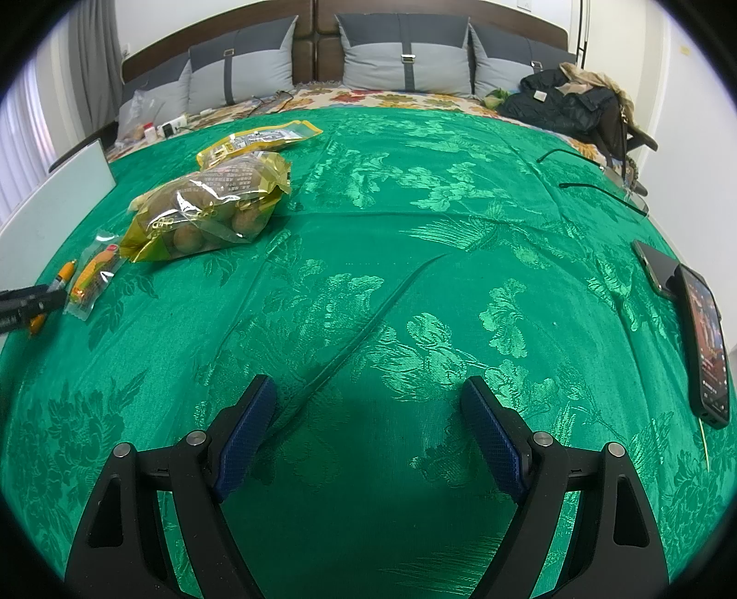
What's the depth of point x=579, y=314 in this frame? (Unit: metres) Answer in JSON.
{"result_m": 0.142}
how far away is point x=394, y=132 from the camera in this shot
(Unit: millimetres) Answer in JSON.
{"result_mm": 334}
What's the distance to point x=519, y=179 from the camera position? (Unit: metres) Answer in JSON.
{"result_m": 0.252}
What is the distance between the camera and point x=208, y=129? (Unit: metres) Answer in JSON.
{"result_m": 0.438}
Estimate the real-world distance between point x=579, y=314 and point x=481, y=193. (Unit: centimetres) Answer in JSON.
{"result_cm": 13.9}
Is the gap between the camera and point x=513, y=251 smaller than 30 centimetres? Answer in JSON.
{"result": true}
